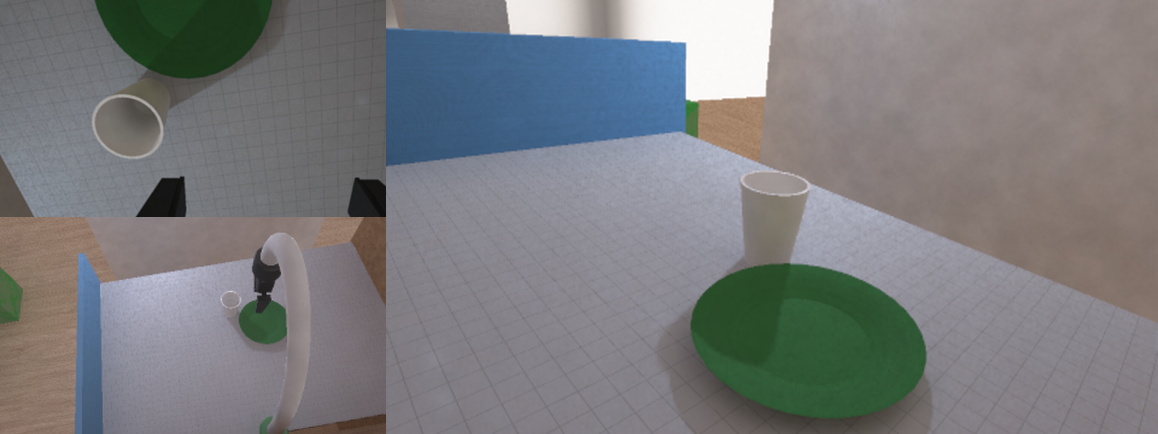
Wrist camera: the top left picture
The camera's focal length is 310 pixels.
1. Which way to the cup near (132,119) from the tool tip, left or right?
Left.
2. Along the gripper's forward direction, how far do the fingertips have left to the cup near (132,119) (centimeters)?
25.2 cm.
